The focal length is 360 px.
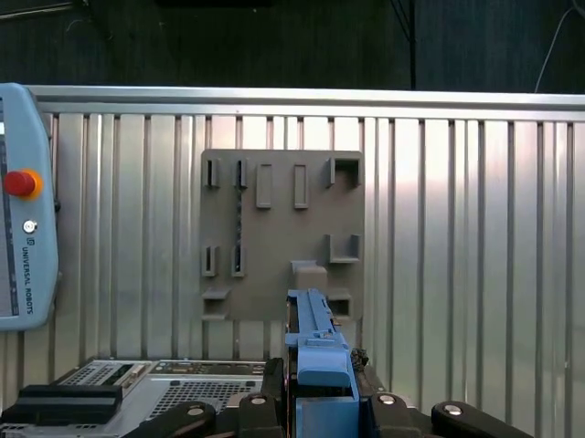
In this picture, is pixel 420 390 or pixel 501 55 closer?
pixel 420 390

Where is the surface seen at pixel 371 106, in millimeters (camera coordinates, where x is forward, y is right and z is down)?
(472, 103, -153)

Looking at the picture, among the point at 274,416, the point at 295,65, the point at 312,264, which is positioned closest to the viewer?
the point at 274,416

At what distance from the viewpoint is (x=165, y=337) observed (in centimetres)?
46.2

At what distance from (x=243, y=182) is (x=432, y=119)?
0.261 m

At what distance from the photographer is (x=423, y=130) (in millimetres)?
474

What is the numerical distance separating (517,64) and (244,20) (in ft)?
3.265

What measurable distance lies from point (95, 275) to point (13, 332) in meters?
0.130

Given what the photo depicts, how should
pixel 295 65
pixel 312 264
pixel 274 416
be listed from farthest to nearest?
pixel 295 65
pixel 312 264
pixel 274 416

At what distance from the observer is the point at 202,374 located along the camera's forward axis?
409 mm

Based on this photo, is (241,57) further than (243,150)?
Yes

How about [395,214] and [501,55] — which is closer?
[395,214]

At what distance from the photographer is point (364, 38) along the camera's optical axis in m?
1.274

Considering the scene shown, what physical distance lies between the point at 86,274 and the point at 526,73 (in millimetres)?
1513

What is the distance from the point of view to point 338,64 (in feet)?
4.174

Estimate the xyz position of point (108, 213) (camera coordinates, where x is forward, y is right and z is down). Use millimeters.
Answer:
(462, -237, -13)

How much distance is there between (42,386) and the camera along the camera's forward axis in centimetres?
33.6

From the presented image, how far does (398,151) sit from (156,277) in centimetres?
35.3

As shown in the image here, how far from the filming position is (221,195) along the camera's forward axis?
17.91 inches

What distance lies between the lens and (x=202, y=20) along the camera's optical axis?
50.12 inches

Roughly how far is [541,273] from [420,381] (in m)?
0.215

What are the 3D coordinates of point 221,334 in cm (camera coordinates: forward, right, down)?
(46.2, -9.1, 14.3)

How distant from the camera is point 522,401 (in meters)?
0.471
